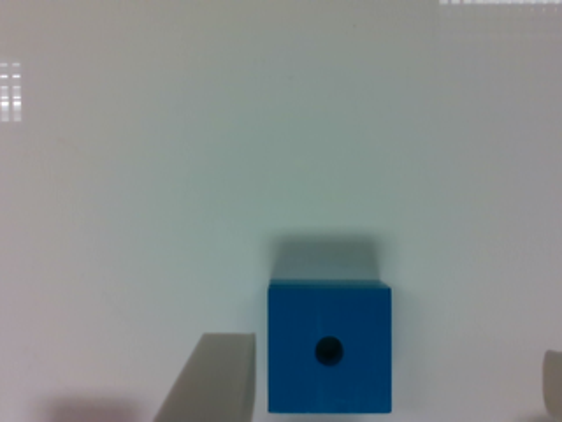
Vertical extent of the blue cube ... 3.1 cm
